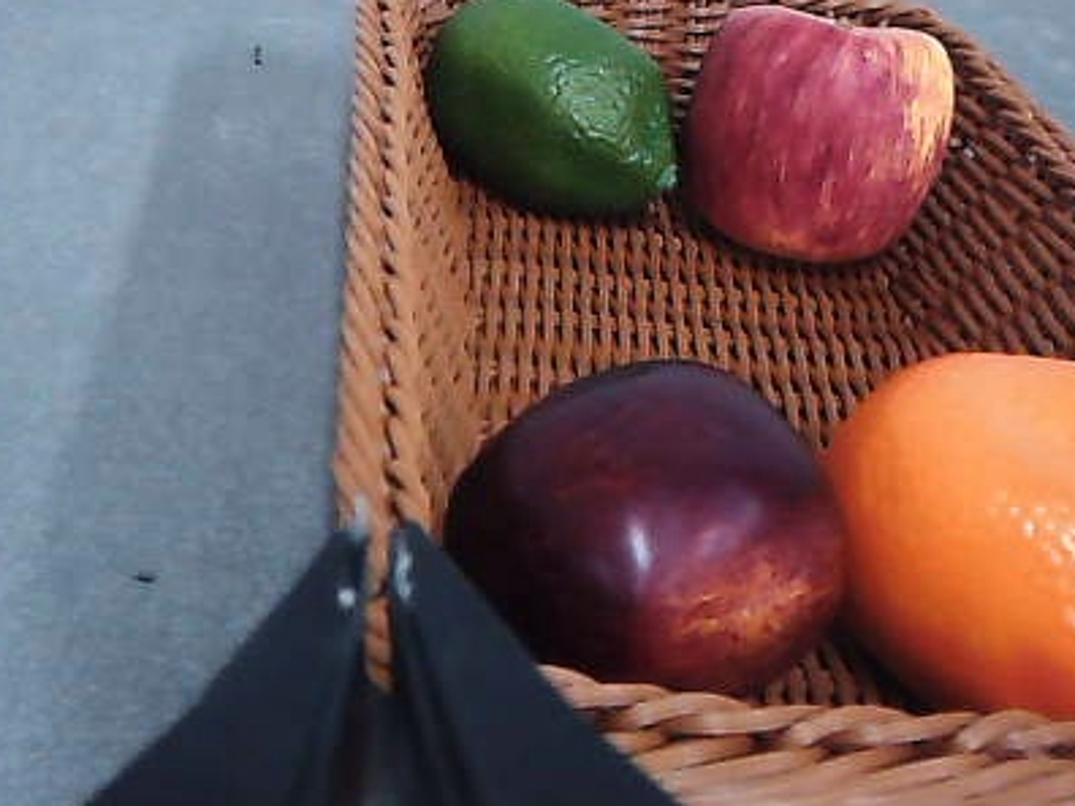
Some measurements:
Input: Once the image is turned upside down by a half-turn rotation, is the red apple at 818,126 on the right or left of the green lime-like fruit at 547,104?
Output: left
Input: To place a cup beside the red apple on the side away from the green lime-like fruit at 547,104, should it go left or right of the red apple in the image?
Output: right
